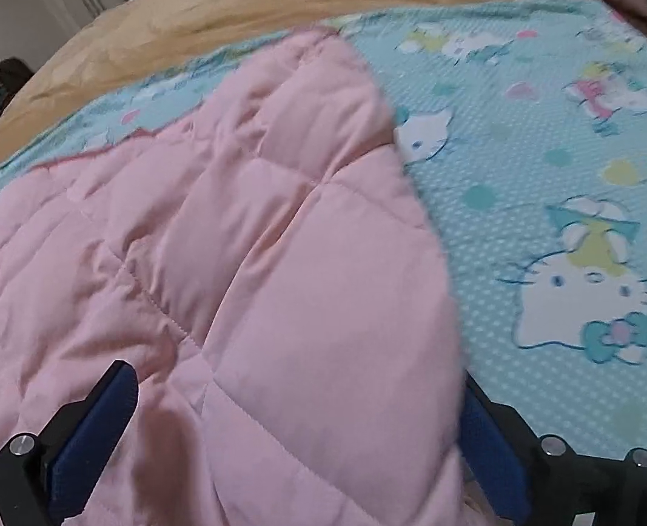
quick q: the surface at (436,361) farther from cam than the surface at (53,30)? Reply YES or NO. NO
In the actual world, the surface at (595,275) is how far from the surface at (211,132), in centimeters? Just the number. 22.2
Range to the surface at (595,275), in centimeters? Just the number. 17.2
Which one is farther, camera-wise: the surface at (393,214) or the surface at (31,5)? surface at (31,5)
